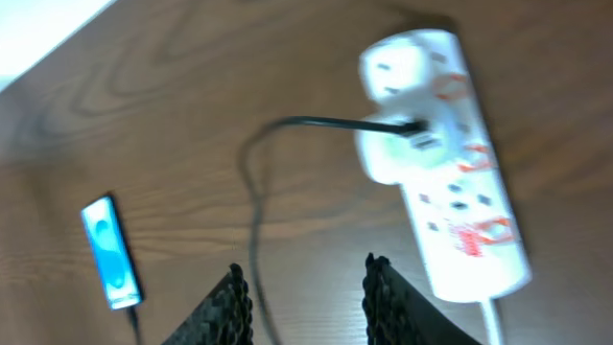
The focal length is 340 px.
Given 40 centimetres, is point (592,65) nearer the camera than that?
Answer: yep
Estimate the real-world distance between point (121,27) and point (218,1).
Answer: roughly 16.4 centimetres
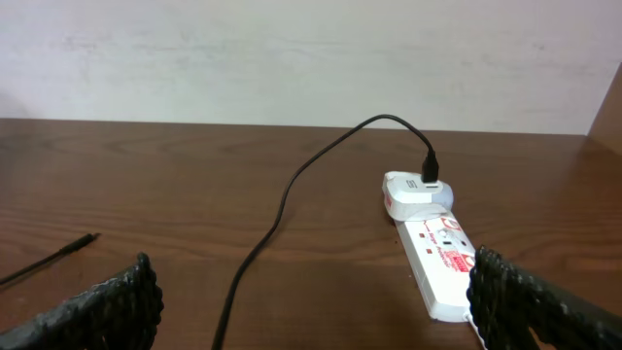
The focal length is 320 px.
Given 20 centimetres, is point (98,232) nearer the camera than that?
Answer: nope
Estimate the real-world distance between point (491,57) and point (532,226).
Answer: roughly 32.7 centimetres
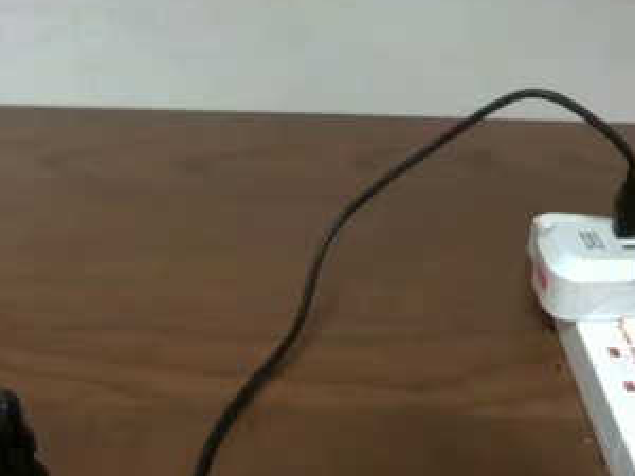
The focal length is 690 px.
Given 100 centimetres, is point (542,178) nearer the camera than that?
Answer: yep
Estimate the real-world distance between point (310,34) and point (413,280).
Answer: roughly 27.4 centimetres
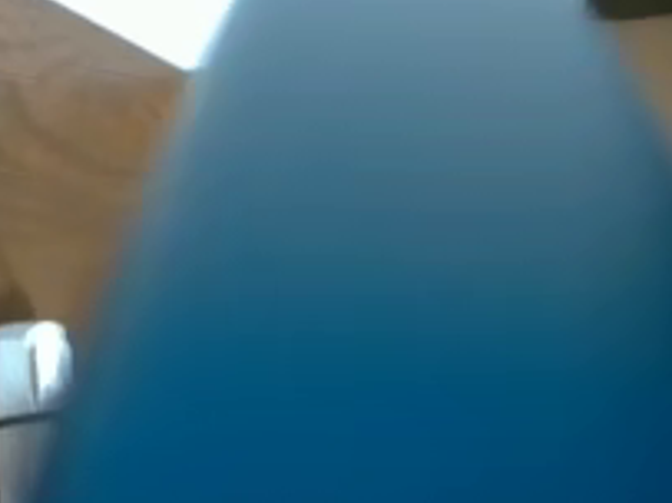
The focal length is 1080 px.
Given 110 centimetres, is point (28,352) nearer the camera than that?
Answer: yep
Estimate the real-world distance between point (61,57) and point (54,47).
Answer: roughly 1.3 centimetres
